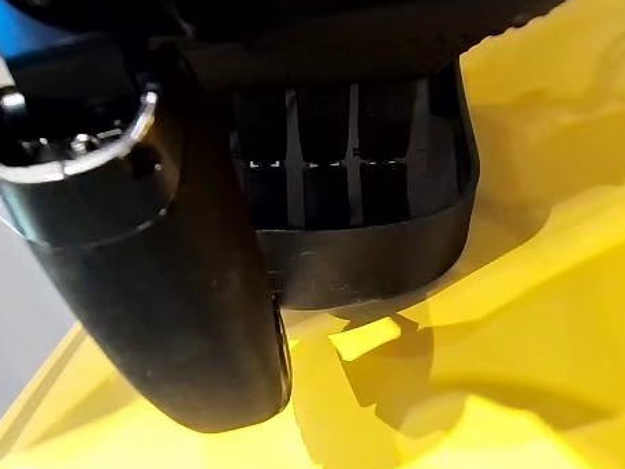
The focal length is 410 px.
farthest of point <160, 346> and point <583, 347>:
point <583, 347>
point <235, 197> depth:
62 millimeters
point <419, 166> range from camera:
107 millimeters
z offset point <583, 252> from point <315, 250>:
27 millimeters
